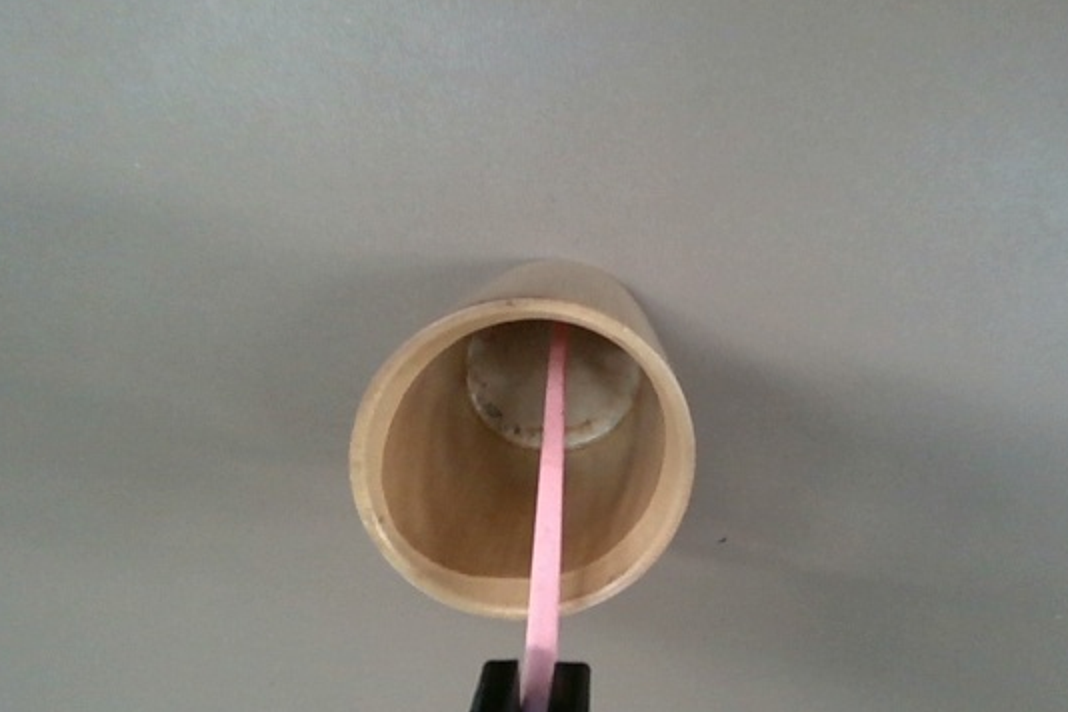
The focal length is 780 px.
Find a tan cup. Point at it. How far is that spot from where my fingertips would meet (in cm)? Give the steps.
Where the fingertips would meet: at (540, 710), depth ≈ 16.4 cm
Tan cup: at (447, 441), depth ≈ 25.3 cm
Forward = object depth - fingertip depth = 25.3 - 16.4 = 8.9 cm
Right of the fingertips ≈ -3.6 cm
Down from the fingertips ≈ -5.6 cm
Distance = sqrt(forward^2 + right^2 + down^2) = sqrt(8.9^2 + (-3.6)^2 + (-5.6)^2) = 11.1 cm
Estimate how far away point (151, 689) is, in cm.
34.9
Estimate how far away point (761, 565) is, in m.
0.327
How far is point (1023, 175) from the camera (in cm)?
28.0
